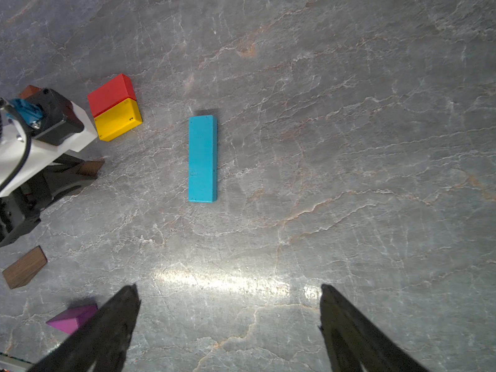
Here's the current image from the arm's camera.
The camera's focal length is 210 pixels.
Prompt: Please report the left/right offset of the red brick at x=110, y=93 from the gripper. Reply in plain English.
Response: The arm's lateral step to align the jaws with the red brick at x=110, y=93 is 14 cm to the left.

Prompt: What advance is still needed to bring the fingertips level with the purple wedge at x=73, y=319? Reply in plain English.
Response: In the pointing direction, the distance still to close between the jaws and the purple wedge at x=73, y=319 is 10 cm.

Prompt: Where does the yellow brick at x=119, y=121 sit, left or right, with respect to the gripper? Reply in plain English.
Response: For alignment with the yellow brick at x=119, y=121, the direction of travel is left.

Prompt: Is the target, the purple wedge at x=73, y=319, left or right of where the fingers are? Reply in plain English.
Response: In this image, the purple wedge at x=73, y=319 sits on the gripper's left.

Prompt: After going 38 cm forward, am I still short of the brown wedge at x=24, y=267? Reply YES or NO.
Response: NO

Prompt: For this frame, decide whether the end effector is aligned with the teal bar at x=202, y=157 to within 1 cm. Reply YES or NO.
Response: NO

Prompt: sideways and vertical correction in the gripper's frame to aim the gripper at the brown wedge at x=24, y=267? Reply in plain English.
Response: In the gripper frame, pointing the fingers straight at the brown wedge at x=24, y=267 calls for a shift of 30 cm to the left and 15 cm down.

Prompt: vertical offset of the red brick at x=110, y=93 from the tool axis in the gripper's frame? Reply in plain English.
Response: The up/down move of the end effector in its own frame that lines it up with the red brick at x=110, y=93 is 6 cm up.

